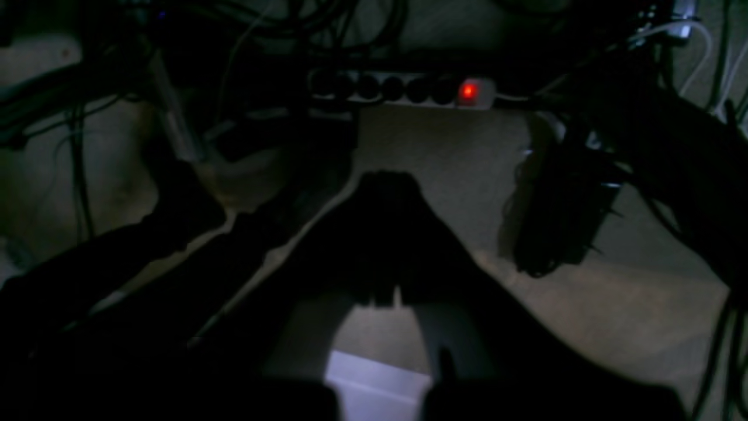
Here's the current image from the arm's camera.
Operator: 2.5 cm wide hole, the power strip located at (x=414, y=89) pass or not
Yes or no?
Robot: no
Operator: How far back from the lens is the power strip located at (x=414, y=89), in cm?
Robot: 52.7
